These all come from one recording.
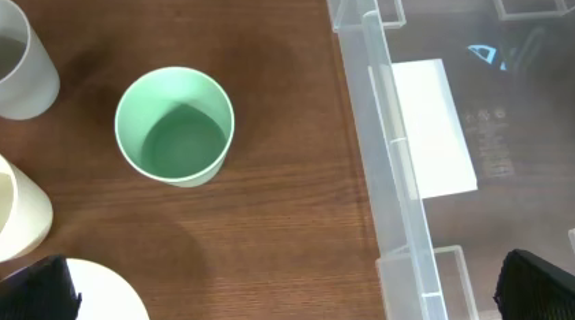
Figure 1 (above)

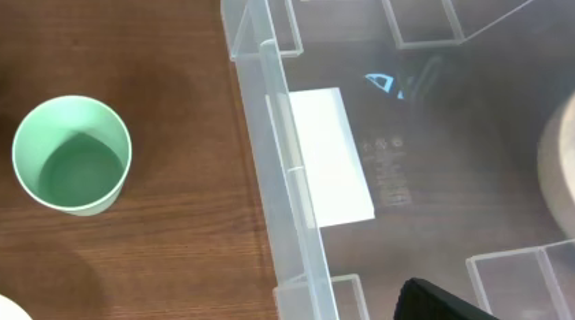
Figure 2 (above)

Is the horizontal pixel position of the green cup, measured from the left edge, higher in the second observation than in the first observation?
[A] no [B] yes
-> [A]
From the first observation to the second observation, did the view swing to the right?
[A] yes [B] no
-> [A]
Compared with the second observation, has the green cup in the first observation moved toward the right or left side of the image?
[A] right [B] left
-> [A]
